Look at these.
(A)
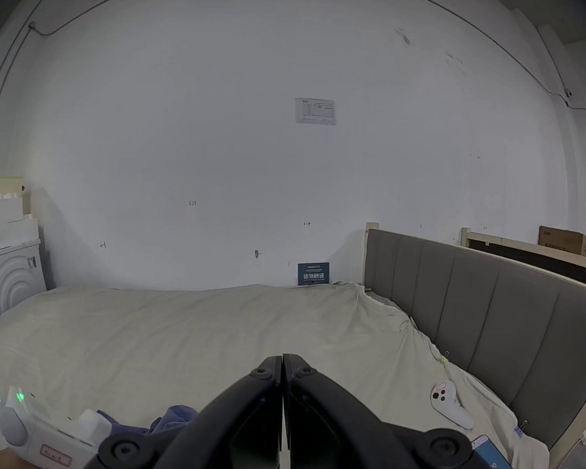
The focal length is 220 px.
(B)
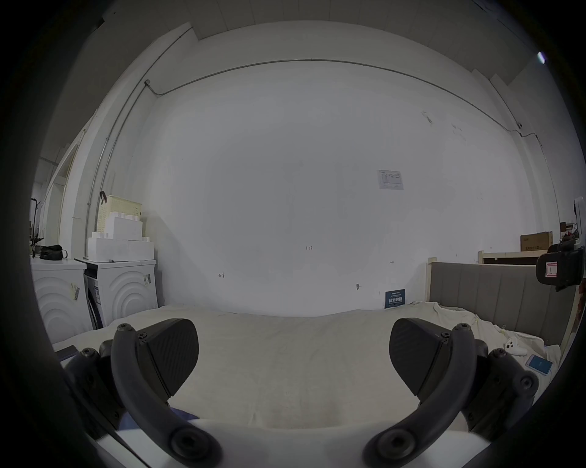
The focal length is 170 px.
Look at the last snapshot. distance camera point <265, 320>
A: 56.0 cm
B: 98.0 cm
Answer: B: 98.0 cm
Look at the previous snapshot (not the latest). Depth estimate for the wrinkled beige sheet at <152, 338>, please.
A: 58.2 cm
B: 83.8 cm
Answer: A: 58.2 cm
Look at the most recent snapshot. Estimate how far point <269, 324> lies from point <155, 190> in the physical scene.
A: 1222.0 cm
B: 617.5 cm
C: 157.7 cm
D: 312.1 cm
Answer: C: 157.7 cm
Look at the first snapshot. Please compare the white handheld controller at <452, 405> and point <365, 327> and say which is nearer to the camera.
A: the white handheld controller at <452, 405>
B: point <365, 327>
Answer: A: the white handheld controller at <452, 405>
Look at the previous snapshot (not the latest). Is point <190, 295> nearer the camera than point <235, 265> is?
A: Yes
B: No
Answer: A: Yes
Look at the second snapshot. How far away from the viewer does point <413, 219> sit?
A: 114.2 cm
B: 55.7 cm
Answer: A: 114.2 cm
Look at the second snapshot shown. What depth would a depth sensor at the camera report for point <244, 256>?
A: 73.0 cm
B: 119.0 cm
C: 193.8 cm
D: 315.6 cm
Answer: B: 119.0 cm
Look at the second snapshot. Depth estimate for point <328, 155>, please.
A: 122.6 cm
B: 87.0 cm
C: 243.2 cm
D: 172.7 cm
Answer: A: 122.6 cm
